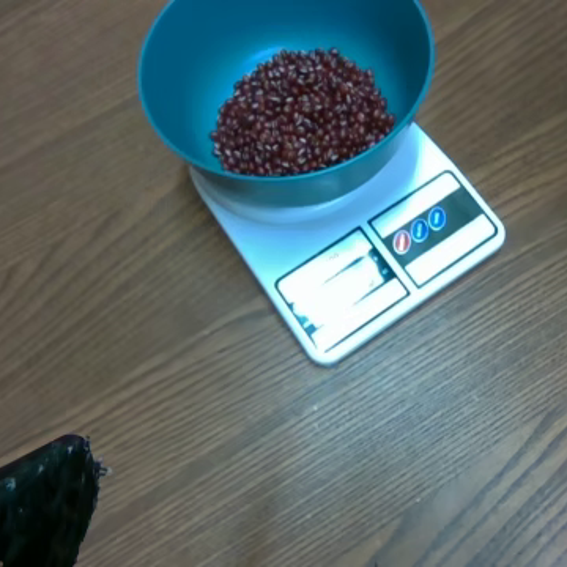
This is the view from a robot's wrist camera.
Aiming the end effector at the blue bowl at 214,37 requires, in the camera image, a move up.
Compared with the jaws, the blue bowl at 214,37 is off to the left.
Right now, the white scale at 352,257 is 23.9 cm from the gripper tips.
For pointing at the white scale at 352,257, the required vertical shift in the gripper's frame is down.
